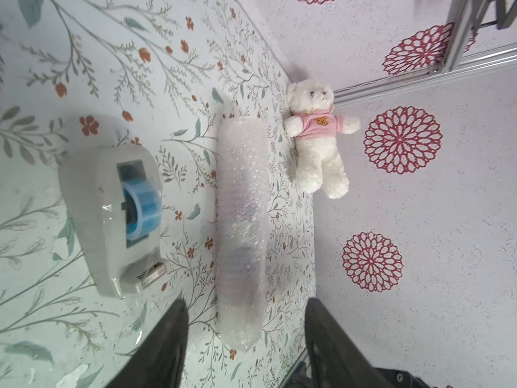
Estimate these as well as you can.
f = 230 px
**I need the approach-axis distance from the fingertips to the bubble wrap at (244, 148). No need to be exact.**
Around 0.24 metres forward.

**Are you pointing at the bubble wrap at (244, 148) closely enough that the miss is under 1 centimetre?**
No

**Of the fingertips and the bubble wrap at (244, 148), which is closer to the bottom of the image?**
The fingertips are closer to the bottom edge than the bubble wrap at (244, 148).

